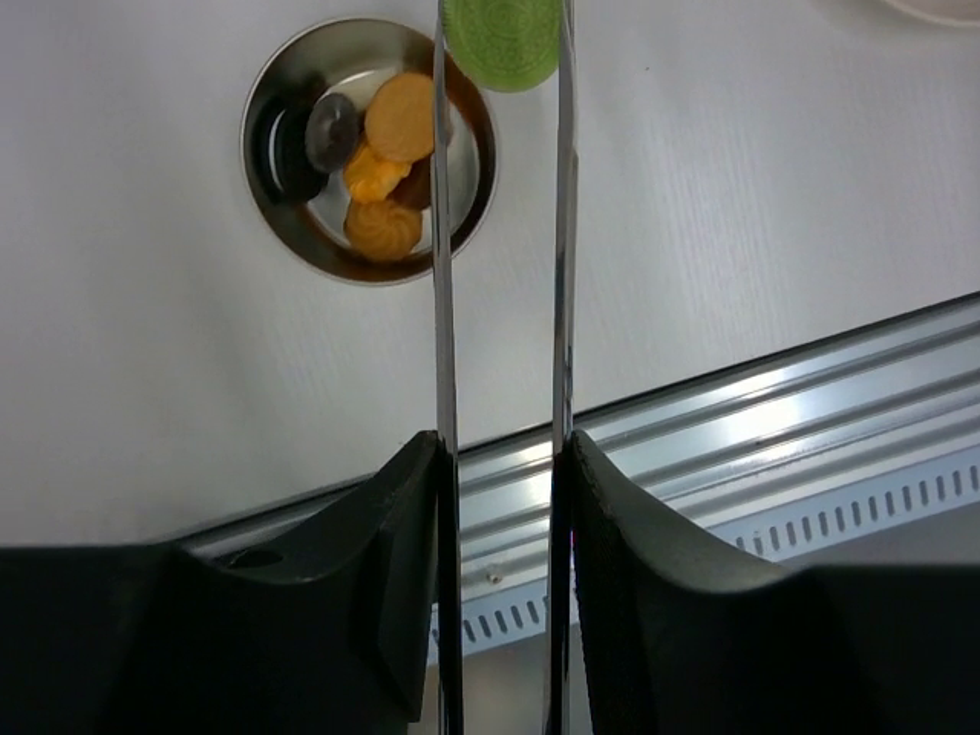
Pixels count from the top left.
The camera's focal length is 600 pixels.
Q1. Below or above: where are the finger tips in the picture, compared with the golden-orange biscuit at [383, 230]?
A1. In the picture, the finger tips are below the golden-orange biscuit at [383, 230].

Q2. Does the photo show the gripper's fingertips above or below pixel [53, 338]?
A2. In the photo, the gripper's fingertips are below pixel [53, 338].

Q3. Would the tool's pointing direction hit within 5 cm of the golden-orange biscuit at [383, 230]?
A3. no

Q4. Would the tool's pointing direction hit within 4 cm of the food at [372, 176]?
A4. no

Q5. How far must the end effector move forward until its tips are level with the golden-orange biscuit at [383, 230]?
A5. Close to 17.5 cm.

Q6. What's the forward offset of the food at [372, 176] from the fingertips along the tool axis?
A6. Around 18.1 cm to go.

